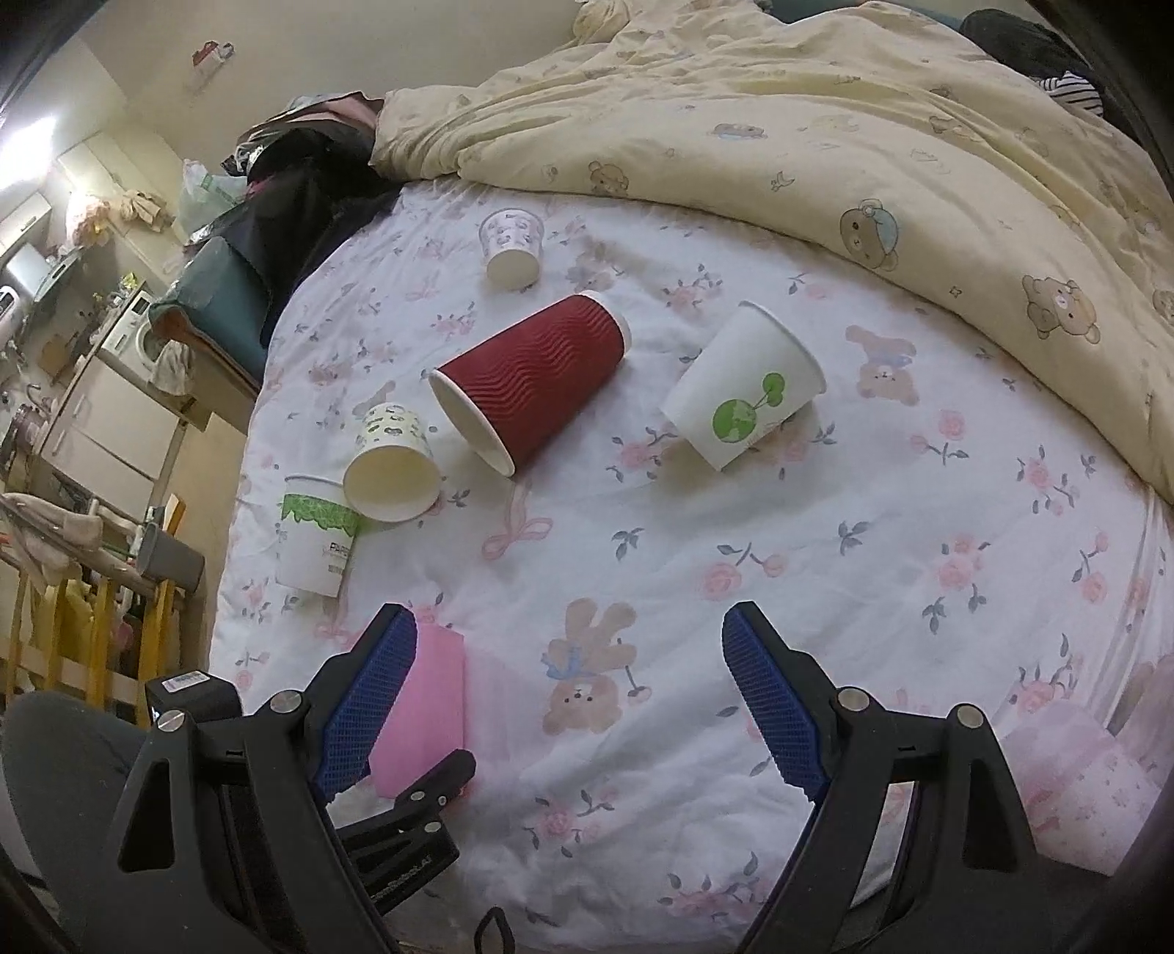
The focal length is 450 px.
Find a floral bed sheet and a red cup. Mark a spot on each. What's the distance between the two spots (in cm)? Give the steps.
Floral bed sheet: at (939, 531), depth ≈ 18.3 cm
Red cup: at (511, 392), depth ≈ 26.5 cm
Difference across the image ≈ 24.8 cm
Depth difference = 26.5 - 18.3 = 8.2 cm
Distance = √(difference across the image² + depth difference²) = √(24.8² + 8.2²) = 26.1 cm
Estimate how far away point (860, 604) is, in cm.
18.9
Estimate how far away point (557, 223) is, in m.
0.457
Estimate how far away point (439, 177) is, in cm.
72.9
